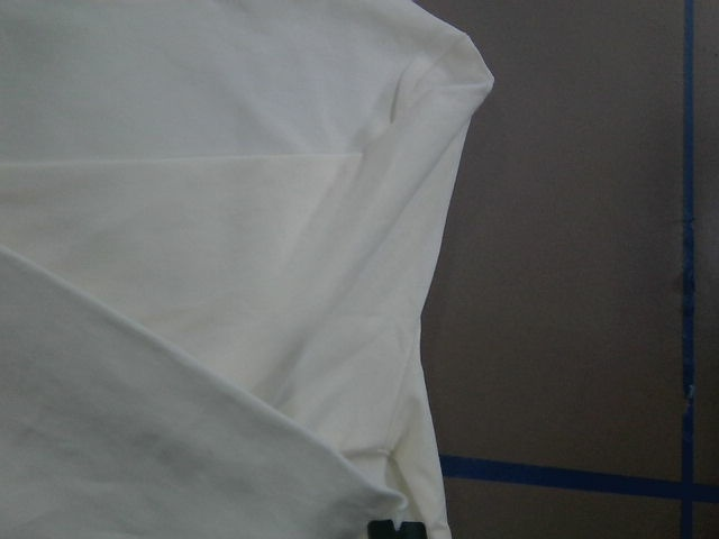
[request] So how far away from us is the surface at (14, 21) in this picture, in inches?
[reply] 8.4 inches.
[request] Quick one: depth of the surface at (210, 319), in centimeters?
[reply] 21.7 centimeters.
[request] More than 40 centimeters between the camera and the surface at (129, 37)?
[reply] Nope.
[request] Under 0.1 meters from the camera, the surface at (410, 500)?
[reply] Nope.
